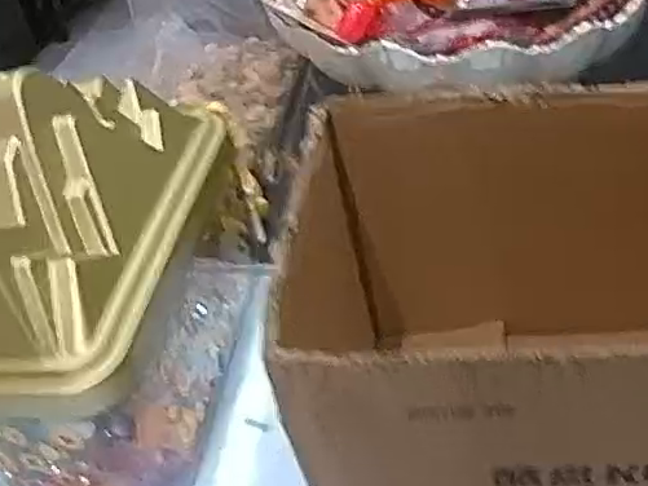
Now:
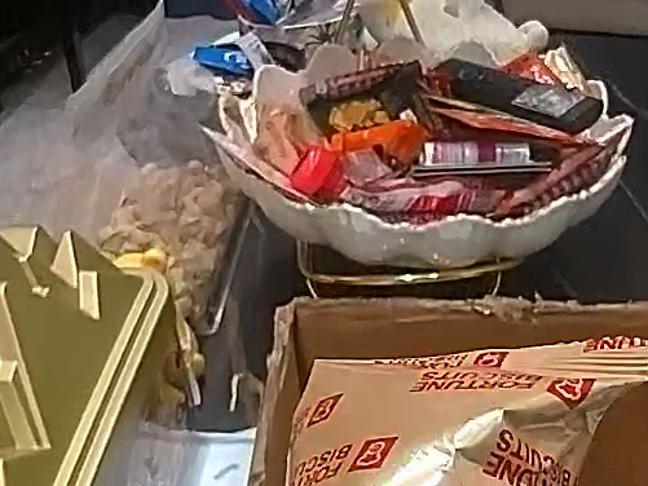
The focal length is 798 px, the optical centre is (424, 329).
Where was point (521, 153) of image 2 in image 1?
out of view
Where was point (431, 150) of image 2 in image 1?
out of view
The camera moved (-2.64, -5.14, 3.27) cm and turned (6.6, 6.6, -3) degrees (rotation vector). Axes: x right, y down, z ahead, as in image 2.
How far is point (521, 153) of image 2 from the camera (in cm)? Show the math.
Same point in image 1: out of view, so can't triangulate
Depth by eye ≈ 47.7 cm
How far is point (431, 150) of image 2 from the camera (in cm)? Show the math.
Same point in image 1: out of view, so can't triangulate
Depth by eye ≈ 47.4 cm
